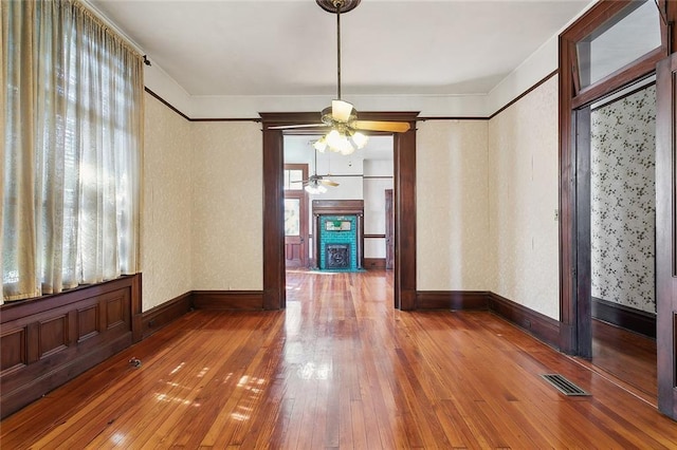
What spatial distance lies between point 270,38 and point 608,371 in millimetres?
4408

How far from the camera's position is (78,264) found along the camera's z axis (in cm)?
263

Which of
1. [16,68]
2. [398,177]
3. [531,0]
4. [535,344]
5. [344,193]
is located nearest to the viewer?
[16,68]

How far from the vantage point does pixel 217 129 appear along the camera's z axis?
15.7ft

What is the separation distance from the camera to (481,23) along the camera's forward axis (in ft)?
9.92

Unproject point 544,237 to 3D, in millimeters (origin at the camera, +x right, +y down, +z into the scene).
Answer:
(2254, 133, 3465)

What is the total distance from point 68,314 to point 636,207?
595cm

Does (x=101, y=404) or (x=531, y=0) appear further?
(x=531, y=0)

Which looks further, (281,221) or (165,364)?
(281,221)

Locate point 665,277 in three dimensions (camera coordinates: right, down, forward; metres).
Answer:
(2.16, 0.35, 2.09)

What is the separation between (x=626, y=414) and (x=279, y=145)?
4638 millimetres

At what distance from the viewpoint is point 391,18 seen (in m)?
2.92

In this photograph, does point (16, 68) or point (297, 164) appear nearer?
point (16, 68)

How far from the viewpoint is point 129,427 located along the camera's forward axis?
77.5 inches

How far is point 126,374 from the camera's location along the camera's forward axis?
2.68 metres

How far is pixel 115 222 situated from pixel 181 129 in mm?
2004

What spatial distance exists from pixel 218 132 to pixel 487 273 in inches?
179

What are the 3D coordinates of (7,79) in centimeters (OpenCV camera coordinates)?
(-213, -94, 204)

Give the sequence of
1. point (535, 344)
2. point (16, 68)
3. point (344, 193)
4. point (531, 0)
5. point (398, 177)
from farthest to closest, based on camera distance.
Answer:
point (344, 193) > point (398, 177) > point (535, 344) > point (531, 0) > point (16, 68)

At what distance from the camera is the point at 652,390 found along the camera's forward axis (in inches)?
93.2

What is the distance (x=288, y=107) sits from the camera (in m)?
4.78

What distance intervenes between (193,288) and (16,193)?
9.68 feet

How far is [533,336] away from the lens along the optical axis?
3562mm
